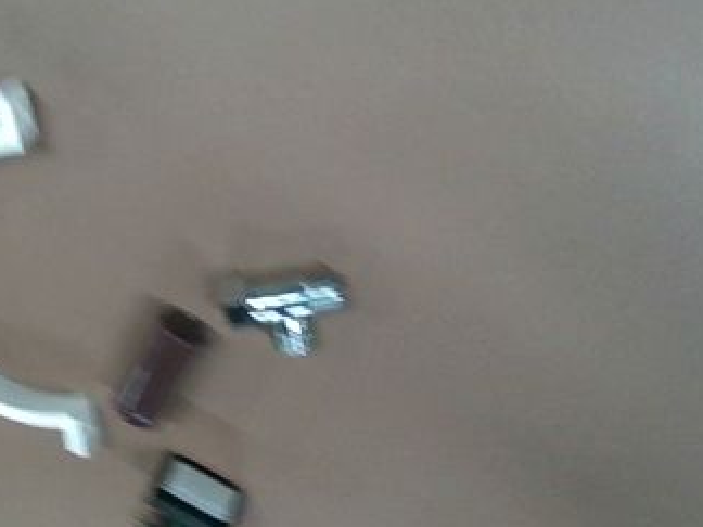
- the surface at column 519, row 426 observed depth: 45.2 centimetres.
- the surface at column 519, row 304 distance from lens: 42.9 centimetres.
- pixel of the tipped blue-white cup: Not found.
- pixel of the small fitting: column 287, row 304
